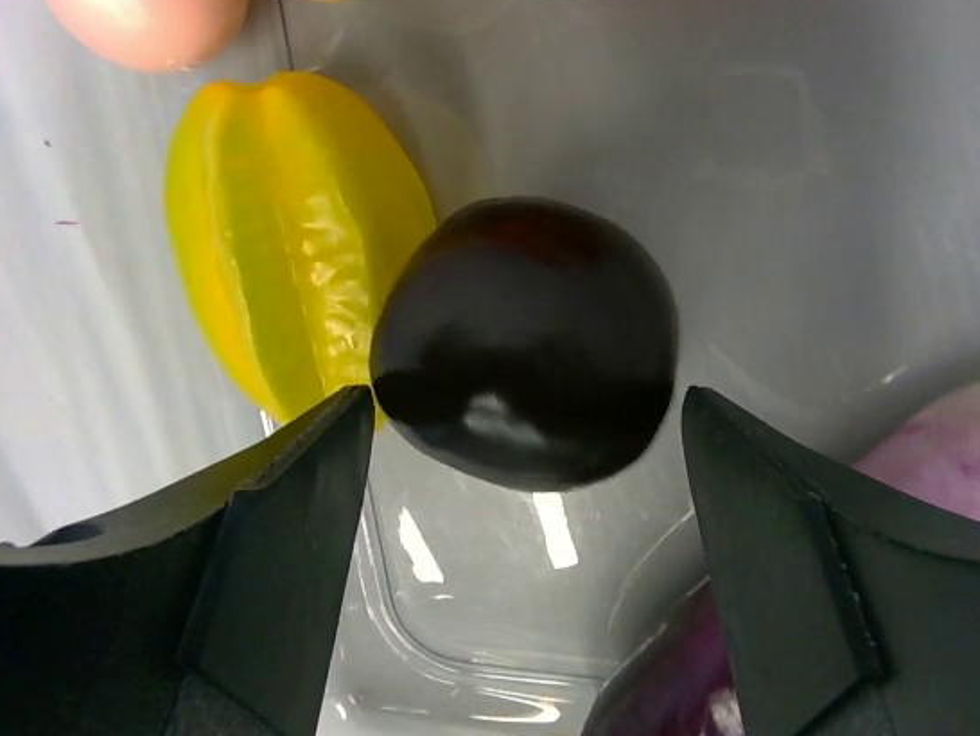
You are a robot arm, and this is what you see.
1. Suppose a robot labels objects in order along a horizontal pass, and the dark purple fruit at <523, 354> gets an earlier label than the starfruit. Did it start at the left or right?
right
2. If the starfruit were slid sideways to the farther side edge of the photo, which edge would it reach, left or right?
right
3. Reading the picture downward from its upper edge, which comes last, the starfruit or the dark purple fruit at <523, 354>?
the dark purple fruit
